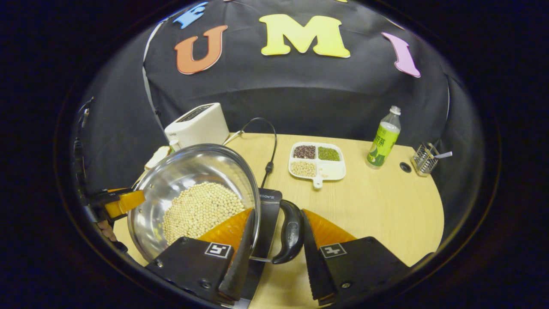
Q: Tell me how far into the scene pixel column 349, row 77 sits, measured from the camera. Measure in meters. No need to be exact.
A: 0.41 meters
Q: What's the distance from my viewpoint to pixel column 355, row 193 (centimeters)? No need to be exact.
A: 29 centimeters
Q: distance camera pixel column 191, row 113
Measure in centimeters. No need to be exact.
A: 40 centimeters
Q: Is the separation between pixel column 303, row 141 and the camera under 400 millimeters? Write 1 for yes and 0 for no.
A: 0
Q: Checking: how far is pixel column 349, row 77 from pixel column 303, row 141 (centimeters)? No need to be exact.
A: 37 centimeters
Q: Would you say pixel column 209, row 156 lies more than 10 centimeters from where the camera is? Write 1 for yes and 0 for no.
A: 1
